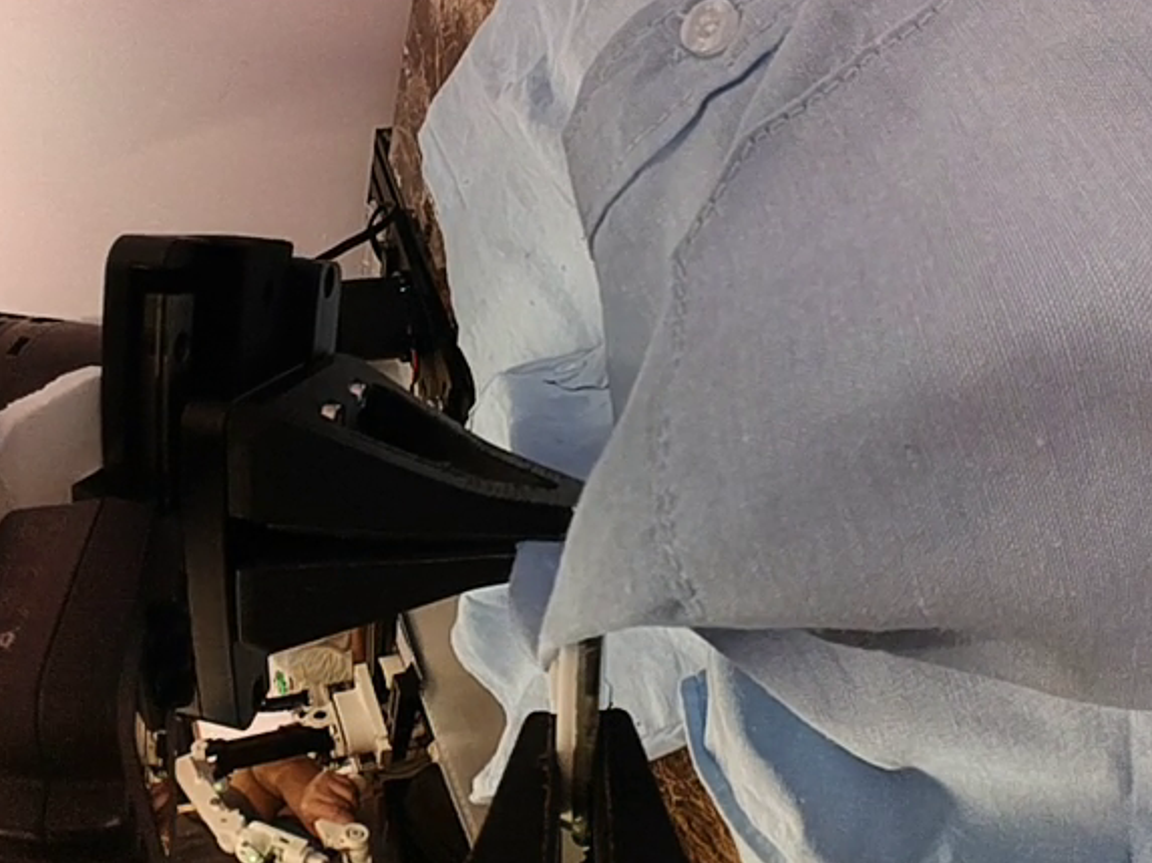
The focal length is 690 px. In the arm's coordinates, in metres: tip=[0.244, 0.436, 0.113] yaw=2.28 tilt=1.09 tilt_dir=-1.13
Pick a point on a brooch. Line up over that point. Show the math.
Brooch: pixel (567, 682)
Spot straight below the gripper: (914, 592)
Error right in the picture ≈ 0.009 m (as if seen from straight overhead; perspective puts the point's pixel left of the landing spot)
Error up in the picture ≈ 0.020 m (as if seen from straight overhead; perspective puts the point's pixel below the landing spot)
Picture right, in the arm's axes = (cos(yaw), sin(yaw)) = (cos(2.28), sin(2.28)) = (-0.651, 0.759)
Picture up, in the arm's axes = (-sin(yaw), cos(yaw)) = (-0.759, -0.651)
Move = error right × picture right + error up × picture up = 0.009 × (-0.651, 0.759) + 0.020 × (-0.759, -0.651) = (-0.021, -0.006) m
Target = tip + move = (0.244, 0.436) + (-0.021, -0.006) = (0.223, 0.430) m
Distance to move = √((-0.021)² + (-0.006)²) = 0.022 m
Lined up already (within 0.02 m)? 0.022 ≥ 0.02, so no
